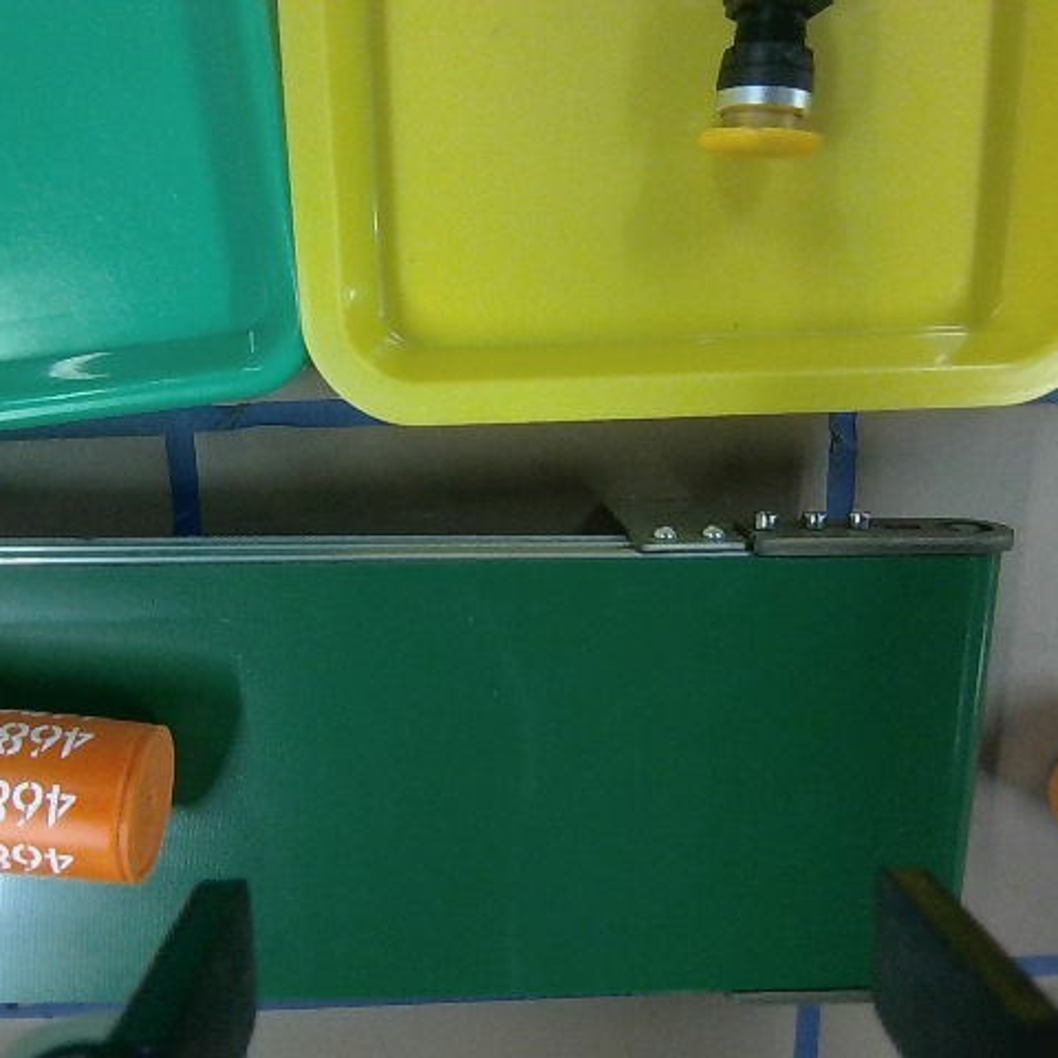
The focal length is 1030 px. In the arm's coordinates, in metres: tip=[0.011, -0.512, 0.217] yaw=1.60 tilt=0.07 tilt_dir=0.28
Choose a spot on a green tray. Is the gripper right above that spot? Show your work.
Green tray: pixel (31, 199)
Going straight down, the gripper lands at: (512, 634)
Error right in the picture ≈ -0.154 m
Error up in the picture ≈ 0.139 m
Picture right, in the arm's axes = (cos(yaw), sin(yaw)) = (cos(1.60), sin(1.60)) = (-0.029, 1.000)
Picture up, in the arm's axes = (-sin(yaw), cos(yaw)) = (-1.000, -0.029)
Move = error right · picture right + error up · picture up = -0.154 · (-0.029, 1.000) + 0.139 · (-1.000, -0.029) = (-0.135, -0.158) m
Target = tip + move = (0.011, -0.512) + (-0.135, -0.158) = (-0.124, -0.670) m
Distance to move = √((-0.135)² + (-0.158)²) = 0.208 m
Lined up (within 0.02 m)? 0.208 ≥ 0.02, so no
